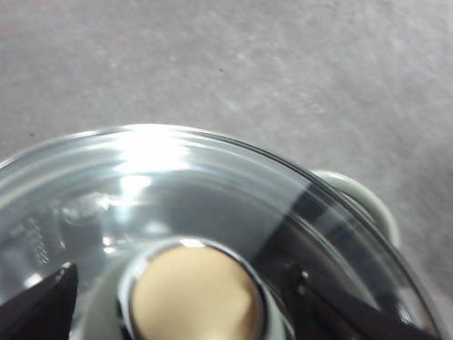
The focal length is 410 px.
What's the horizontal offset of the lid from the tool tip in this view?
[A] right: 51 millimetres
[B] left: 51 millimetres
B

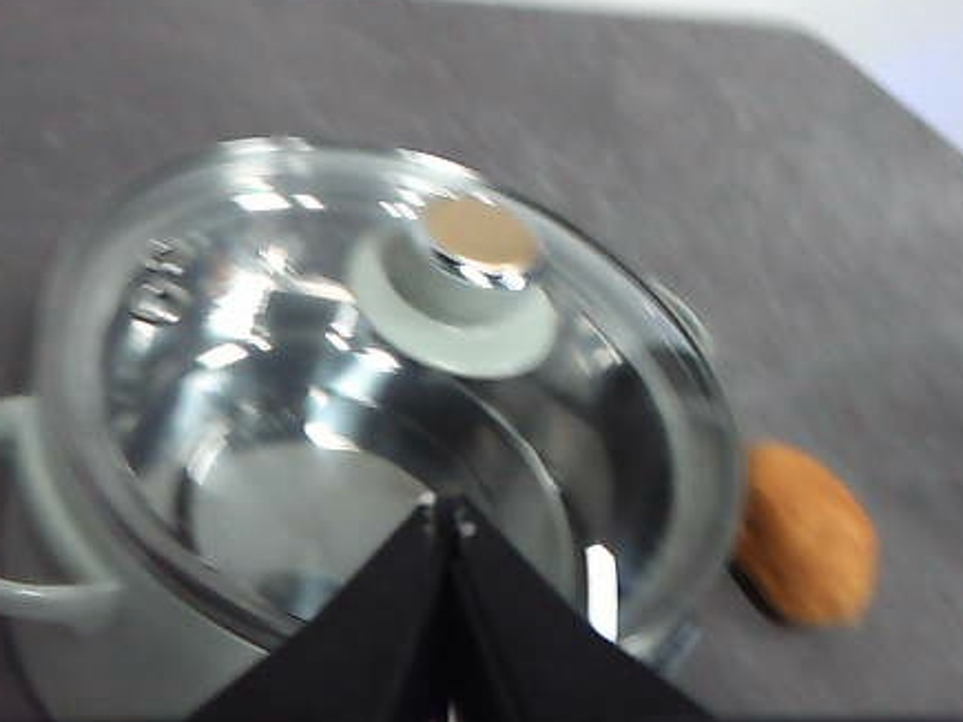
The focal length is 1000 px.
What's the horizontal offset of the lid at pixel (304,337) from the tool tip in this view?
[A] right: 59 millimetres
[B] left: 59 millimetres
B

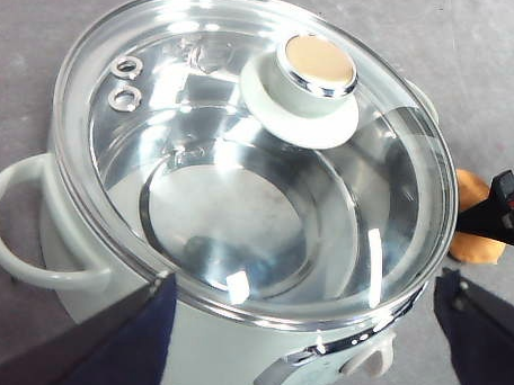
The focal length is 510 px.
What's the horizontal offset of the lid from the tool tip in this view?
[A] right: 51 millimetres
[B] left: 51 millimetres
B

